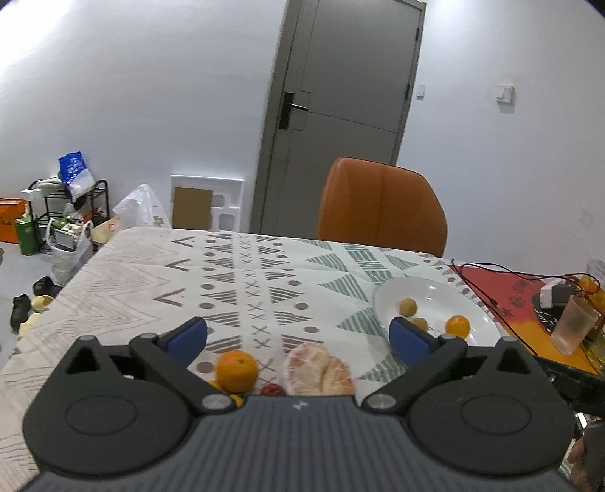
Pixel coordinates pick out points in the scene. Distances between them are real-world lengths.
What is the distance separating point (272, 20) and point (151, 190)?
123.3 centimetres

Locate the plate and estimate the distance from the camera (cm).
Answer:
(435, 291), 41.1 cm

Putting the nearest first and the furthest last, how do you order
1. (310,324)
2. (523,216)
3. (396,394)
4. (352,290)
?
(396,394)
(310,324)
(352,290)
(523,216)

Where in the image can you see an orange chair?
[382, 206]

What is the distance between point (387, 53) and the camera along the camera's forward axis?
1.39 meters

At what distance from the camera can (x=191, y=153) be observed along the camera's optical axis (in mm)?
1518

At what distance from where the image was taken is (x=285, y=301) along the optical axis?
37.2 centimetres

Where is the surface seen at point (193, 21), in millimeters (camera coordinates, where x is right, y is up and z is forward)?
(-614, 1341, 1126)

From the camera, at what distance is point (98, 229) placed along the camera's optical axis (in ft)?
4.42

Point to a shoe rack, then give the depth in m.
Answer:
[72,204], 1.322 m

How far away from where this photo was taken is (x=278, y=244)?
0.53 metres

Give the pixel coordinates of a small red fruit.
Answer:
[273,390]

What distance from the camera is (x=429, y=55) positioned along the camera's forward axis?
4.170ft

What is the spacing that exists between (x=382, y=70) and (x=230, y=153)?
42.81 inches

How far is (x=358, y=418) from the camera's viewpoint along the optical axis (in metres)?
0.05

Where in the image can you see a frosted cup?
[573,324]

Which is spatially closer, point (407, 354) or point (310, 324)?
point (407, 354)

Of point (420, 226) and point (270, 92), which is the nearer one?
point (420, 226)

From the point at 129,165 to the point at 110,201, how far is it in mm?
289

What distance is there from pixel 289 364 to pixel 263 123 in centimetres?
152.8

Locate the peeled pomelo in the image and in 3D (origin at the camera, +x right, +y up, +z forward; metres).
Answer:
(320, 369), at (0.020, -0.118, 0.266)

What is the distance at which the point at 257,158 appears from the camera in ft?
5.25

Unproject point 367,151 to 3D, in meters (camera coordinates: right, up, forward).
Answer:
(0.433, 0.640, 1.676)
